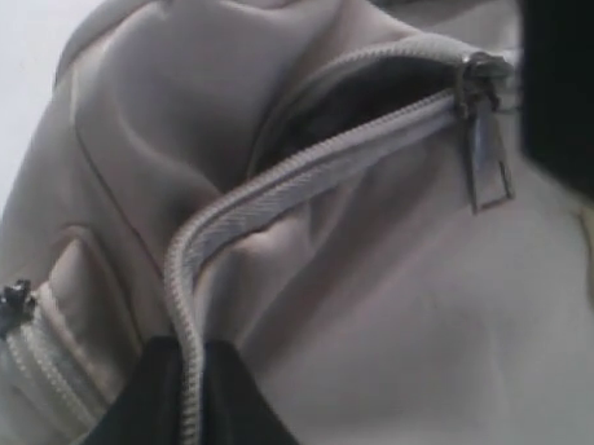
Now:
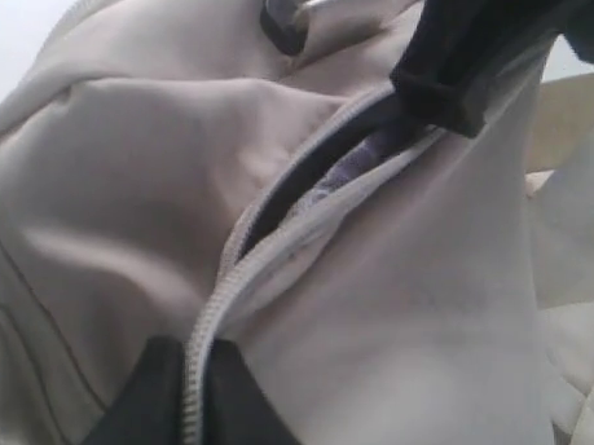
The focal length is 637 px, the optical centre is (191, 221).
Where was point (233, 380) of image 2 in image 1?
on the gripper
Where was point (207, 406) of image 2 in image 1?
on the gripper
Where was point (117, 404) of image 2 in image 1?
on the gripper
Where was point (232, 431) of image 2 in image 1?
on the gripper
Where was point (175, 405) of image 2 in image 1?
on the gripper
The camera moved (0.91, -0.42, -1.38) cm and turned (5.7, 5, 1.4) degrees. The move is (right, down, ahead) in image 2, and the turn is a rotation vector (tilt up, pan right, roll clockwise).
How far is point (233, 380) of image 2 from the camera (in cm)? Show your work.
In image 1: it moves with the camera, so can't triangulate
Depth by eye ≈ 10.0 cm
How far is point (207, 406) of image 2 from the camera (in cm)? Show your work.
In image 1: it moves with the camera, so can't triangulate
Depth by eye ≈ 9.3 cm
